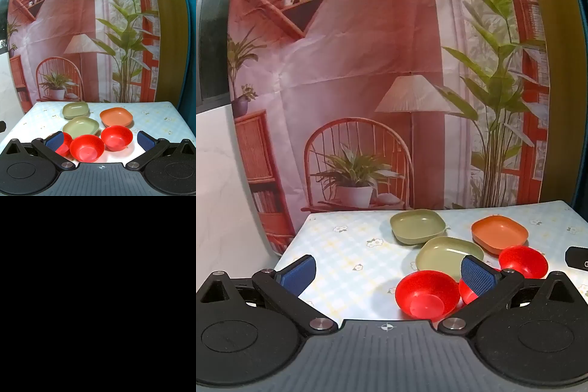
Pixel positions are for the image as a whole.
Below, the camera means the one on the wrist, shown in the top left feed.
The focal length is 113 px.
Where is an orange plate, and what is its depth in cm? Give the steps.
Position in the image: (116, 116)
Edge pixels: (100, 117), (133, 116)
Size in the image = √((133 - 100)² + (117 - 116)²) = 33 px
Physical size ≈ 15.8 cm
Distance from the camera = focal length × physical size / size in the image = 113 × 15.8 / 33 = 54.1 cm
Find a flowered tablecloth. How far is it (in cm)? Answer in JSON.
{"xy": [158, 120], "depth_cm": 51.5}
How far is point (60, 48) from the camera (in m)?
0.653
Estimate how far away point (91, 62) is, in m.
0.678
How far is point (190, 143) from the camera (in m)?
0.065
